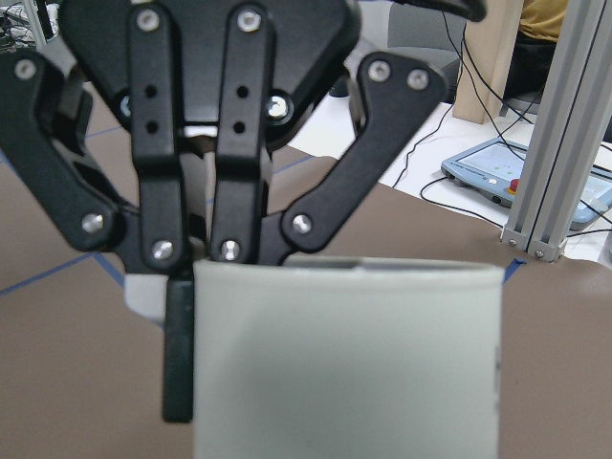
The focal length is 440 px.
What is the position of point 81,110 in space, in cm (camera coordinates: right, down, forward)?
(-7.0, -3.7, 13.7)

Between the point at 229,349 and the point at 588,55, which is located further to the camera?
the point at 588,55

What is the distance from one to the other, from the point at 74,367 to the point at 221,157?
0.39m

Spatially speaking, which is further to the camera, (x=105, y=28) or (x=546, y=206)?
(x=546, y=206)

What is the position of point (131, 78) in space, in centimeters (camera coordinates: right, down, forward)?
(-4.6, -3.9, 11.7)

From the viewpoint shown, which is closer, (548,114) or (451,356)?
(451,356)

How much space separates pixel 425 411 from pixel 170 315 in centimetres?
6.9

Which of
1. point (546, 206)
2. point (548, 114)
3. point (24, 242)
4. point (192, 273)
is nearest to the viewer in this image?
point (192, 273)

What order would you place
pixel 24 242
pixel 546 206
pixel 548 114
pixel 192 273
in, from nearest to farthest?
pixel 192 273, pixel 548 114, pixel 546 206, pixel 24 242

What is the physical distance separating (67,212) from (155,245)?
1.03 inches

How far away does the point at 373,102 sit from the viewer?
0.12 meters

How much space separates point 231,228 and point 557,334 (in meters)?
0.43

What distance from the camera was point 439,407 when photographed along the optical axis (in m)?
0.10

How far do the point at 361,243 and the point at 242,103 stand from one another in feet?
1.55

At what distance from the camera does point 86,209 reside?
0.12m

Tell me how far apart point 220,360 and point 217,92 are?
0.07 meters

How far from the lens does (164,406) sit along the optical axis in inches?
4.71

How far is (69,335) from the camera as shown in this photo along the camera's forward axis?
45.5 centimetres

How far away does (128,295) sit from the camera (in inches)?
4.90

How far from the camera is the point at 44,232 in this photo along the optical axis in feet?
2.01

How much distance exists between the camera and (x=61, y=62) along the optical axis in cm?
12.6

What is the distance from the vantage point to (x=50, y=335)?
0.46 meters

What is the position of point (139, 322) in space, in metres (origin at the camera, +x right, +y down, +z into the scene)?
(-0.178, 0.100, 0.467)
